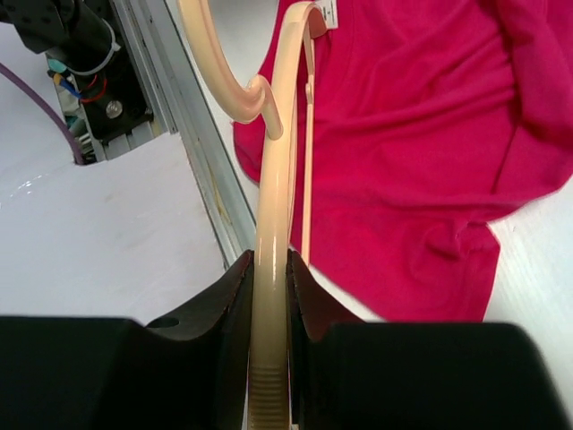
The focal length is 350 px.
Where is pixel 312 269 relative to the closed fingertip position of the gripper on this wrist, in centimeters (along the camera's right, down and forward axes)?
(2.9, 2.6, 16.0)

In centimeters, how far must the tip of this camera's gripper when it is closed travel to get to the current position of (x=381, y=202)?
16.5

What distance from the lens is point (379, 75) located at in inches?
12.41

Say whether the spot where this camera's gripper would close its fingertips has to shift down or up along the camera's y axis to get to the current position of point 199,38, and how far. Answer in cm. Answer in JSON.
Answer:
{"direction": "up", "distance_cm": 5.9}

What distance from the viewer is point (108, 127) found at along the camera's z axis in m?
0.373

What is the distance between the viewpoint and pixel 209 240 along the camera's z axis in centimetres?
33.3

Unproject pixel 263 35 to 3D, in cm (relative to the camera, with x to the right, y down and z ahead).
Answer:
(-2.4, -19.0, 35.7)

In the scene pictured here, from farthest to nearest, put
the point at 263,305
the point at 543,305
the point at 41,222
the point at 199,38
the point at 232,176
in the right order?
the point at 41,222
the point at 232,176
the point at 543,305
the point at 263,305
the point at 199,38

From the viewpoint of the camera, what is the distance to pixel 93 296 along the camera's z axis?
352mm

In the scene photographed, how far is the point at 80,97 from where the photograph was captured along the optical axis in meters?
0.361

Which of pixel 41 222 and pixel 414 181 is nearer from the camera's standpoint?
pixel 414 181

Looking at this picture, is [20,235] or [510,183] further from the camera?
[20,235]

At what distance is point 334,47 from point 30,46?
10.88 inches

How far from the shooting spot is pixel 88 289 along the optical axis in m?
0.354

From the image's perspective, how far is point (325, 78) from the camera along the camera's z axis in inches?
12.93

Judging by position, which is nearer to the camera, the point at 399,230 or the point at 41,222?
the point at 399,230

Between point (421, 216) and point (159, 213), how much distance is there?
9.61 inches

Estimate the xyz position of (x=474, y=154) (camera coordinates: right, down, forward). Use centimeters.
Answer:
(15.5, -5.5, 28.9)

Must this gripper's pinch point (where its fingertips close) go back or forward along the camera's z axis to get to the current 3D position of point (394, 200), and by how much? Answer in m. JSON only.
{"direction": "forward", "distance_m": 0.132}

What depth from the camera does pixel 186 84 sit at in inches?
14.55

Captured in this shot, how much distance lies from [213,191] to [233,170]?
0.028 meters

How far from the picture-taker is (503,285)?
0.913ft

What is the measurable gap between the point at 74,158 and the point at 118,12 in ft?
0.573

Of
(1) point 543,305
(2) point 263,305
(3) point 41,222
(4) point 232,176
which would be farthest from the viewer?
(3) point 41,222

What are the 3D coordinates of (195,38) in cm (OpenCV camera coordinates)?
(-2.1, -4.2, 8.1)

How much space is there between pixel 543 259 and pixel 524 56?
0.526 ft

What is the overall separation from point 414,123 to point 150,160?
25.7cm
